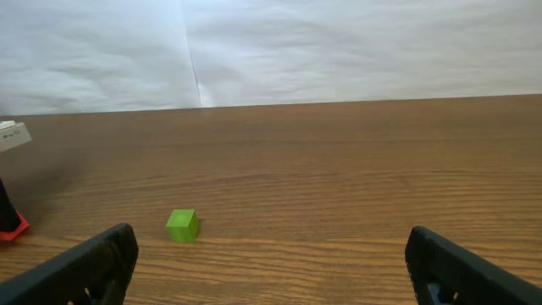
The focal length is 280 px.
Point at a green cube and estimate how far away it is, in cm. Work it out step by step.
Location: (183, 223)
Opposite edges: (166, 225), (198, 225)
Apparent size = 198 - 166 = 32 px
Physical size ≈ 3.5 cm
Distance = focal length * physical size / apparent size = 280 * 3.5 / 32 = 30.6 cm
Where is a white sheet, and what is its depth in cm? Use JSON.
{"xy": [95, 55], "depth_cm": 61.1}
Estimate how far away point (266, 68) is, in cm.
59.4
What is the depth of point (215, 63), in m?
0.60
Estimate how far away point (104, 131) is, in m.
0.59
